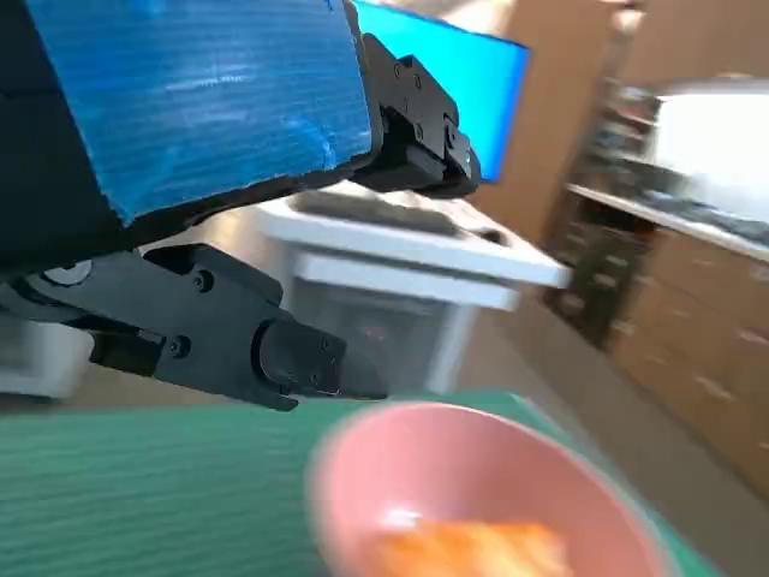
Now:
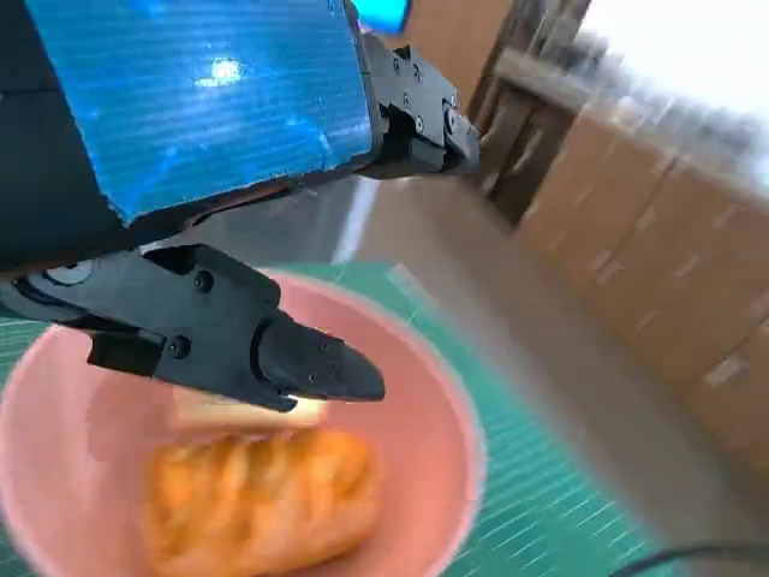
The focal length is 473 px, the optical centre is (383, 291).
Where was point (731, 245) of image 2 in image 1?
out of view
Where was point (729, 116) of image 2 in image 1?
out of view
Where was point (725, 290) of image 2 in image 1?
out of view
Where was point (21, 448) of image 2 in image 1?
[335, 536]
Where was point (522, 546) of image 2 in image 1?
out of view
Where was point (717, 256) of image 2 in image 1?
out of view
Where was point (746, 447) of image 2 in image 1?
out of view
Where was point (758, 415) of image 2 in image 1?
out of view
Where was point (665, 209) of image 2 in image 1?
out of view
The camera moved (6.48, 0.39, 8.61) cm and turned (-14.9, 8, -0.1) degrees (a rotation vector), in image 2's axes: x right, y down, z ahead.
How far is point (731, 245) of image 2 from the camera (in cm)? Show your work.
Match in image 1: out of view, so can't triangulate
Depth: about 163.1 cm
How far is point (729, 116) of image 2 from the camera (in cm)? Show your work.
Match in image 1: out of view, so can't triangulate
Depth: about 185.9 cm
